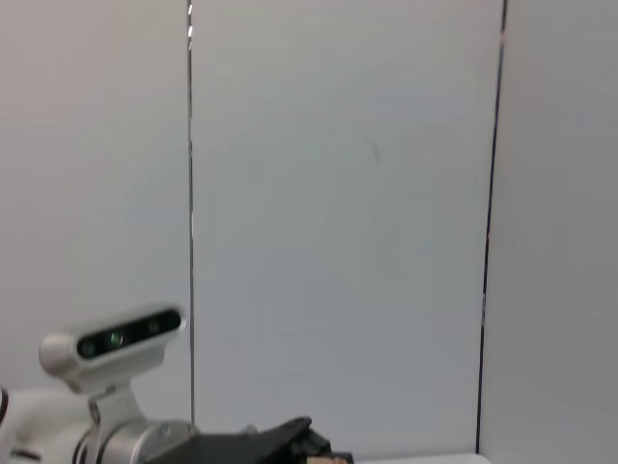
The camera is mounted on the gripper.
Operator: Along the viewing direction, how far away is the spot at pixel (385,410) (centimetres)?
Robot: 79.8 cm
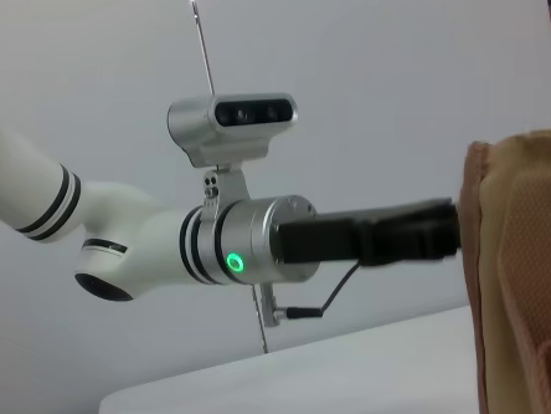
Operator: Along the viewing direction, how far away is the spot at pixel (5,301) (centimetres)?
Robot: 79.1 cm
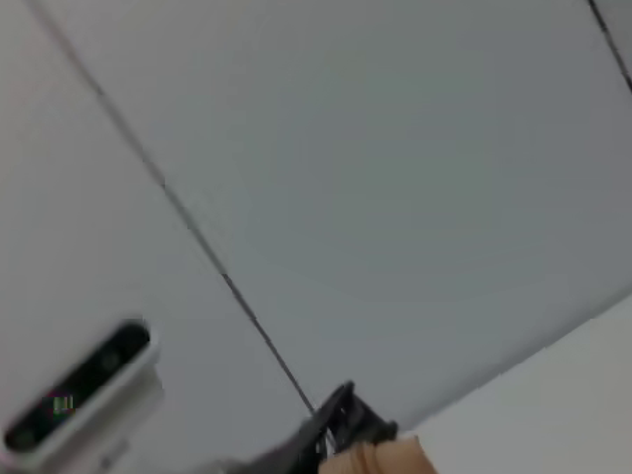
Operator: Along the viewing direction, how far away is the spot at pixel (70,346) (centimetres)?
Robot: 72.9 cm
